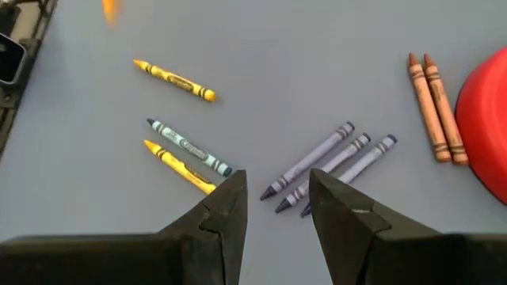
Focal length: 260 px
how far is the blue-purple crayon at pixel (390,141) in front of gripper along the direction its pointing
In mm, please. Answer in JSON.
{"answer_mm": 88}

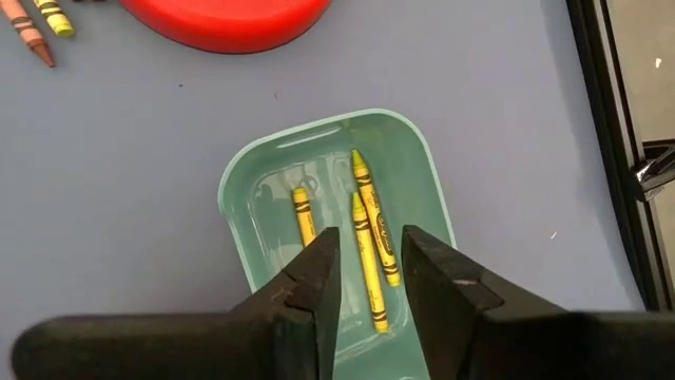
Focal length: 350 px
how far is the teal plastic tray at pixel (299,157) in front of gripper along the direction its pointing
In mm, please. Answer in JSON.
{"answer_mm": 105}

